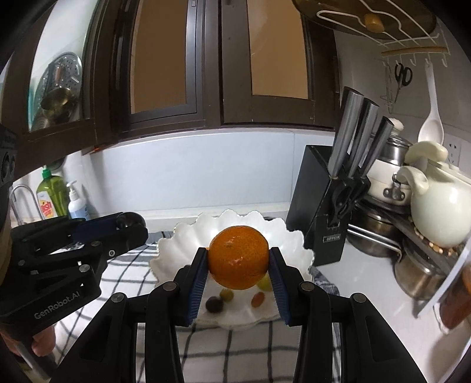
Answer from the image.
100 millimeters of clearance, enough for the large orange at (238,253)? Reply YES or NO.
YES
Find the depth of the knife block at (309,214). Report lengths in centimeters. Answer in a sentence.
From the viewpoint of this photo, the knife block at (309,214) is 32 centimeters away.
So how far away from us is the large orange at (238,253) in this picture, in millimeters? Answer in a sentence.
Measured from the camera, the large orange at (238,253) is 109 millimeters away.
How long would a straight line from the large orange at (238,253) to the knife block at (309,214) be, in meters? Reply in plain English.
Straight-line distance, the large orange at (238,253) to the knife block at (309,214): 0.25 meters.
